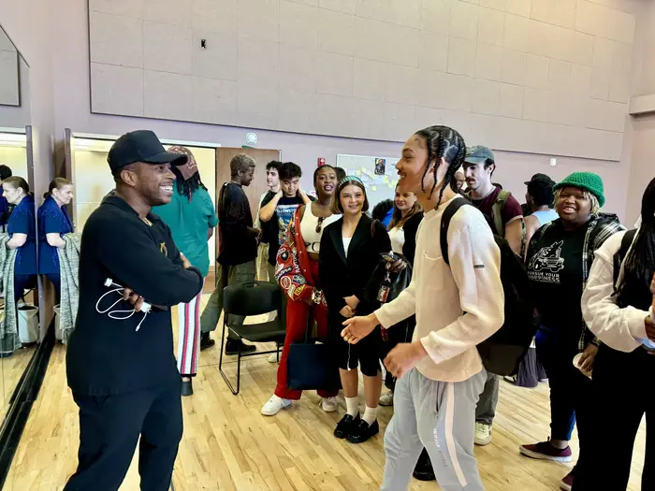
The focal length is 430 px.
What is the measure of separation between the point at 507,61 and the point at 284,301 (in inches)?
272

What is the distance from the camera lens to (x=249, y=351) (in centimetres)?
390

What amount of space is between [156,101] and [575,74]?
310 inches

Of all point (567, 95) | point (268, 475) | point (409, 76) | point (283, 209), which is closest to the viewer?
point (268, 475)

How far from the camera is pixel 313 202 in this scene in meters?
2.91

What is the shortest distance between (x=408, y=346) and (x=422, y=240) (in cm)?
37

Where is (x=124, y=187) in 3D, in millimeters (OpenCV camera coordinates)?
(-665, -190, 1406)

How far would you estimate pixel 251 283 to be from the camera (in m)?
3.30

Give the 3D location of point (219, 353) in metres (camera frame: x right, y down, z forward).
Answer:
(-0.98, 0.99, 3.89)

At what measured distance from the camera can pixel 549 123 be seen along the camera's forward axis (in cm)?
831

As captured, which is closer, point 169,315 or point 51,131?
point 169,315

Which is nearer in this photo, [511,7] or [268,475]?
[268,475]

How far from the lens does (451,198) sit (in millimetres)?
1398

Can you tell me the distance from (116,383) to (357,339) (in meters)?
0.84

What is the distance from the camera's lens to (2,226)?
2.44m

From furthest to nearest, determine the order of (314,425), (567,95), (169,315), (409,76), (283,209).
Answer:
(567,95) → (409,76) → (283,209) → (314,425) → (169,315)

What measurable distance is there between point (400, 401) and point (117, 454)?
0.95 metres

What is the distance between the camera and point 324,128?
661cm

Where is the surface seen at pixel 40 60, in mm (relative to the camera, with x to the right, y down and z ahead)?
(-2730, -1764, 4078)

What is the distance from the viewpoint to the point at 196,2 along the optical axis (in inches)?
223

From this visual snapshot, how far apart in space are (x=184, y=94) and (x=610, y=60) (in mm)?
8488

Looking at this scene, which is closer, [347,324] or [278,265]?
[347,324]

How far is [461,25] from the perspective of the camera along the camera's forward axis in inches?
290
